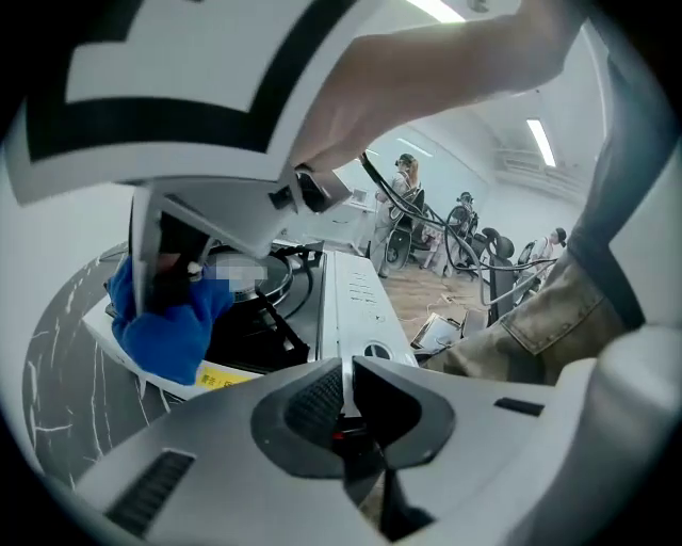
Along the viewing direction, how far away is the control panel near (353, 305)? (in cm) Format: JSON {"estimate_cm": 17.3}
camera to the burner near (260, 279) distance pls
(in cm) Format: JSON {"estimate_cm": 17.0}
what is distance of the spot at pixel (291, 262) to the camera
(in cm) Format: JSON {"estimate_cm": 21.0}
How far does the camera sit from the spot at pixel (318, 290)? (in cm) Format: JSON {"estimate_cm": 18.2}
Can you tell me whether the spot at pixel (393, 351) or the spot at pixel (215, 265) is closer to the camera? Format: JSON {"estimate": "spot at pixel (393, 351)"}
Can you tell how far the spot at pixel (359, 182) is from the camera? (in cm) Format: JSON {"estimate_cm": 230.3}
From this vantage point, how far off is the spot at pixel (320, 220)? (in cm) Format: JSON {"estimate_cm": 235.3}
